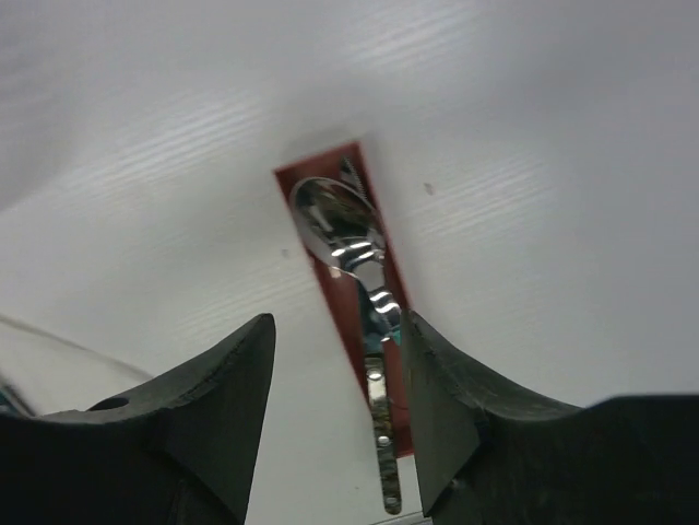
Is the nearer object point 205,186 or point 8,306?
point 205,186

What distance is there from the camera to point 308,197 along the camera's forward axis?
0.692ft

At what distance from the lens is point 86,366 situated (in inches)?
11.32

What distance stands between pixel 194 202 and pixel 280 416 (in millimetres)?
158

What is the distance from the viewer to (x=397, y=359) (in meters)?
0.259

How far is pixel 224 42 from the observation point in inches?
8.17

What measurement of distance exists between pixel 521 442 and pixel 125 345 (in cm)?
28.9

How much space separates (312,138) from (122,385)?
21.3cm

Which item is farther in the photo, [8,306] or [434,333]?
[8,306]

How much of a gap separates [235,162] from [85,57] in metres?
0.086

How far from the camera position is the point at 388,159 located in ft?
0.751

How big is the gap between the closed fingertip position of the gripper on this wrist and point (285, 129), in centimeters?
12.0

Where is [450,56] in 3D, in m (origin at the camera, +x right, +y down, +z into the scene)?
(0.048, -0.101, 0.208)

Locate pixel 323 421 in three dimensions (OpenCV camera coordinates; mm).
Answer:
(-20, 110, 304)

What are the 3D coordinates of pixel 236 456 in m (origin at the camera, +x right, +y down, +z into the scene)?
(-0.026, 0.044, 0.098)

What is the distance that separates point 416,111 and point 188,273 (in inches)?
6.31

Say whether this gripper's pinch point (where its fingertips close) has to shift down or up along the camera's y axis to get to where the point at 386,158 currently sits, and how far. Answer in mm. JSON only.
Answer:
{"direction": "up", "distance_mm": 76}

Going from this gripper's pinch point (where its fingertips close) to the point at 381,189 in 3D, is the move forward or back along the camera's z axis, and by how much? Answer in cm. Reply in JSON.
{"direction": "forward", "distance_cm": 8.6}

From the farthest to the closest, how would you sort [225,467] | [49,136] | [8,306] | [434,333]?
[8,306] → [49,136] → [434,333] → [225,467]

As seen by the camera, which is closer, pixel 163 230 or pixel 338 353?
pixel 163 230

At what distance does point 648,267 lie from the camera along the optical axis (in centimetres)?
25.0

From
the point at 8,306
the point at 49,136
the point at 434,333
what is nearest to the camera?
the point at 434,333

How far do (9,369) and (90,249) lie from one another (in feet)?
0.382

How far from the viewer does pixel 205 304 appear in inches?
10.50

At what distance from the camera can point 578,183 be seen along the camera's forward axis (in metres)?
0.231

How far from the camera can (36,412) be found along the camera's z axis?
30.4 cm

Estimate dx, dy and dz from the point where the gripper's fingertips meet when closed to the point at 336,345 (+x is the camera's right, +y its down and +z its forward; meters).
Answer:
(-0.004, 0.031, 0.127)
